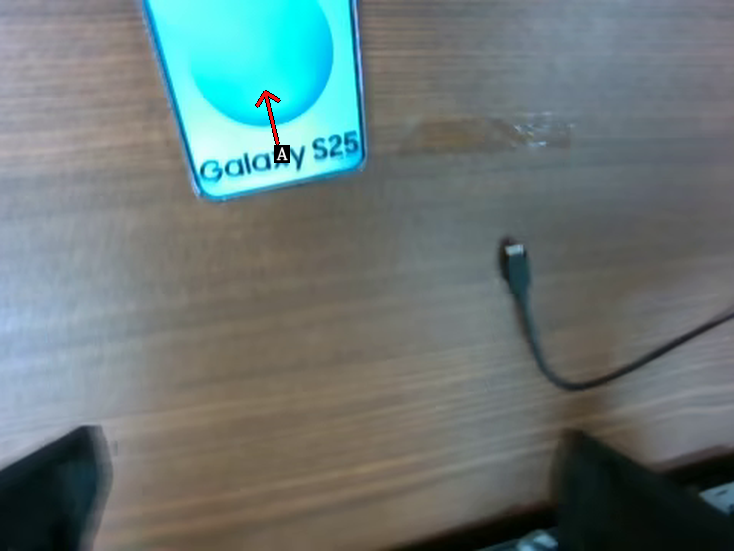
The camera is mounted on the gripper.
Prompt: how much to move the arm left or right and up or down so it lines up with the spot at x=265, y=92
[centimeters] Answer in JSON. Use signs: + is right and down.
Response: {"right_cm": -2.6, "down_cm": -5.3}

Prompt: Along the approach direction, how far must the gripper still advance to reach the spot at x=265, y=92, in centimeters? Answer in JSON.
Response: {"estimate_cm": 12.0}

